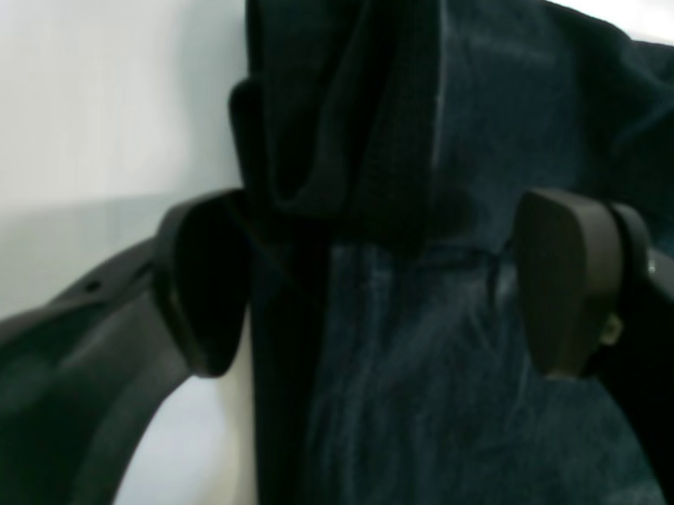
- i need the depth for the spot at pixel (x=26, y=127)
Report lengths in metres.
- about 0.108 metres
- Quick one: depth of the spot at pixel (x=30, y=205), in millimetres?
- about 109 millimetres
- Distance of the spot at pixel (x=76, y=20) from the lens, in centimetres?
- about 10.9 centimetres
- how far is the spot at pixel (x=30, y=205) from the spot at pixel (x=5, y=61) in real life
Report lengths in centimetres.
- about 3.2 centimetres
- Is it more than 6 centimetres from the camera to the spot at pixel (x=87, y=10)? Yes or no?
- yes
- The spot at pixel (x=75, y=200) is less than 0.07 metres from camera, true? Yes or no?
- no
